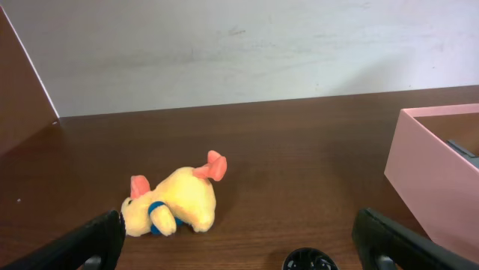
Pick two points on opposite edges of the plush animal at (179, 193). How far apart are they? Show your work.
Physical size ~ 11.6 cm
Edge pixels: (125, 199), (212, 190)
Apparent size = sqrt((212 - 125)**2 + (199 - 190)**2) = 87 px
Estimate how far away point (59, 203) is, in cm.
36.7
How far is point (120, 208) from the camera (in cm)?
34.6
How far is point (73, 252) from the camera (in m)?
0.068
